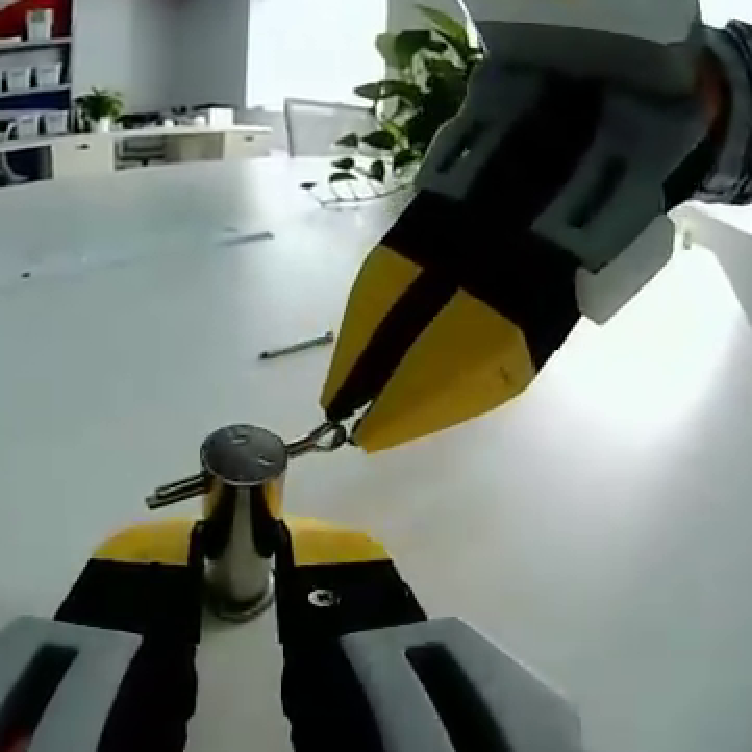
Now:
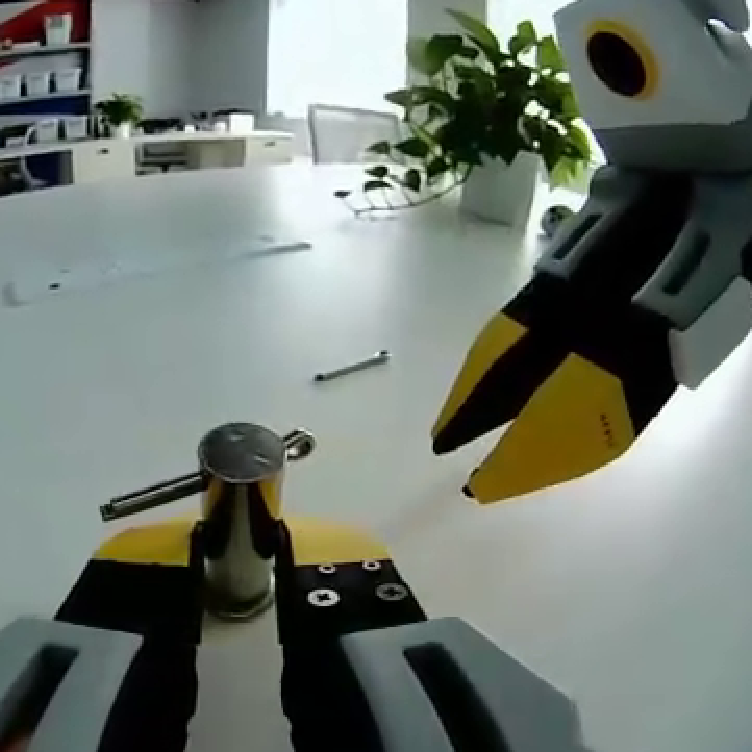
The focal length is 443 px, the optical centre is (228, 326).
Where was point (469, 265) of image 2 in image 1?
hidden
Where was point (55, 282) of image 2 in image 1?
[27, 270]
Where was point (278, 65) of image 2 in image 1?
[258, 60]
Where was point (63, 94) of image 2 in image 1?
[44, 90]
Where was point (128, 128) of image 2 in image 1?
[107, 123]
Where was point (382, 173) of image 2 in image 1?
[348, 165]
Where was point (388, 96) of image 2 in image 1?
[357, 90]
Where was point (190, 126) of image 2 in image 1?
[169, 120]
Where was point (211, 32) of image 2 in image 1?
[192, 27]
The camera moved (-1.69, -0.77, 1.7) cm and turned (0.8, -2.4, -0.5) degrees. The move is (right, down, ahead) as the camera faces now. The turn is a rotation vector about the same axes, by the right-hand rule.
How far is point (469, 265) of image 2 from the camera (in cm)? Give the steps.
Match in image 1: hidden, so can't triangulate
Estimated depth ~ 40.9 cm
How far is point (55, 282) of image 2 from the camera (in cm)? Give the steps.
Match in image 1: (27, 270)
Lens distortion: too large to triangulate
Estimated depth ~ 36.0 cm
